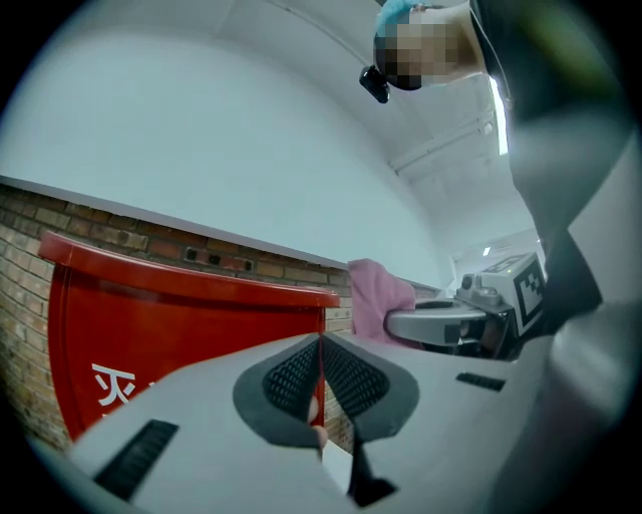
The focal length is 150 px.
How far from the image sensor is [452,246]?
2.04 metres

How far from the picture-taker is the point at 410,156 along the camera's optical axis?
1441 millimetres

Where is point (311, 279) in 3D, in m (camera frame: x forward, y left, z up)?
(0.671, 0.043, -0.098)

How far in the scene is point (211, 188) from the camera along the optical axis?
336 millimetres

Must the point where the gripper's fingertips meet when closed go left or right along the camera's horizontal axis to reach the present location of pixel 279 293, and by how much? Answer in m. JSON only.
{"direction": "left", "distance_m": 0.053}

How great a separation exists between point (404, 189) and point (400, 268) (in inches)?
38.46

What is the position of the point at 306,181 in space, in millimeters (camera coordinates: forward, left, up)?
(560, 58, 302)

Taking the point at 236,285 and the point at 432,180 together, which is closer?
the point at 236,285

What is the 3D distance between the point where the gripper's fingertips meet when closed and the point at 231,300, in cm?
9.3

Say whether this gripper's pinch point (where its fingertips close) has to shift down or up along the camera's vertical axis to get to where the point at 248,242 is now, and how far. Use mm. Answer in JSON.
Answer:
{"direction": "up", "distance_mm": 99}

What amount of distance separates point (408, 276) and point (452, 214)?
1.94 m

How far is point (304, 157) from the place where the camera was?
0.58 m

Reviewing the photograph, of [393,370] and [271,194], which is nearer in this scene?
[393,370]

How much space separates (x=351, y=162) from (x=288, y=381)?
101.1 cm

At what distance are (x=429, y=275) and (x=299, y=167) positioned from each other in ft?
5.94

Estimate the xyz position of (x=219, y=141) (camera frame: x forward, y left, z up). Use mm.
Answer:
(353, 320, 367)

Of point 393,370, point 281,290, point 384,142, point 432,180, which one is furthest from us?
point 432,180

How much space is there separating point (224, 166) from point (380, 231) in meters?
0.85

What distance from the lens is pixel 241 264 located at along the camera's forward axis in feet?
1.62

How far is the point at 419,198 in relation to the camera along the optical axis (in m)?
1.85

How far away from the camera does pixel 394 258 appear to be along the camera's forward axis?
964 millimetres

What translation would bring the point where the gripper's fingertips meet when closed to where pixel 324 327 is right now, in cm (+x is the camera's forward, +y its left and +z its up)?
(9.0, 0.3, -4.4)

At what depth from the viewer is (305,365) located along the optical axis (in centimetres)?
8.6

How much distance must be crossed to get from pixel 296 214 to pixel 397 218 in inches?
37.41

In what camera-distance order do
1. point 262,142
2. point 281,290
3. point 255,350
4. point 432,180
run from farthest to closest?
point 432,180, point 262,142, point 281,290, point 255,350

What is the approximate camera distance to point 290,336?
0.531ft

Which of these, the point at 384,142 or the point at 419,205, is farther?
the point at 419,205
